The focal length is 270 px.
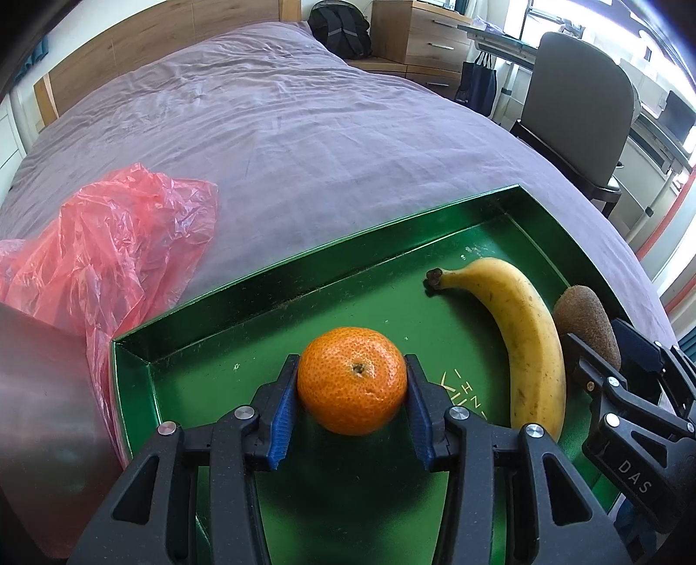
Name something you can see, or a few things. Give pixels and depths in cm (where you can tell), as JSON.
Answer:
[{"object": "green tray", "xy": [305, 261], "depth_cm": 13.1}, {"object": "brown kiwi", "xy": [583, 313]}, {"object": "yellow banana", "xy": [531, 335], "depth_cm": 11.1}, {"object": "crumpled red plastic bag", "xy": [109, 244]}, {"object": "orange mandarin", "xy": [353, 380], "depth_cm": 8.9}]

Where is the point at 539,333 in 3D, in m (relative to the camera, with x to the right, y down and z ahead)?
(0.096, 0.020, 0.109)

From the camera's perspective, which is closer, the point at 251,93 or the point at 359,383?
the point at 359,383

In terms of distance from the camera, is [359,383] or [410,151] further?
[410,151]

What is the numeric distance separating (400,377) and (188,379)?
110 millimetres

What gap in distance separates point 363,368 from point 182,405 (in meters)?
0.102

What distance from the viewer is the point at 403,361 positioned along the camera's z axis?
4.07 inches

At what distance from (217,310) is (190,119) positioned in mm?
374

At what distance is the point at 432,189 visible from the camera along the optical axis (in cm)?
19.9

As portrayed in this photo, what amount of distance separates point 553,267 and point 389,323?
15.1 centimetres

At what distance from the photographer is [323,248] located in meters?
0.130

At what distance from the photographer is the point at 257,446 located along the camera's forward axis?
2.54 inches

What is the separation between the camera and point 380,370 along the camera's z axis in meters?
0.093

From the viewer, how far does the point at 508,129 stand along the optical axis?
3.970ft

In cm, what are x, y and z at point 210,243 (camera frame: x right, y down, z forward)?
(-9.2, -3.3, 15.8)

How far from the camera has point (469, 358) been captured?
0.439 feet

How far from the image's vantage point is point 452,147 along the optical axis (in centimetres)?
24.2
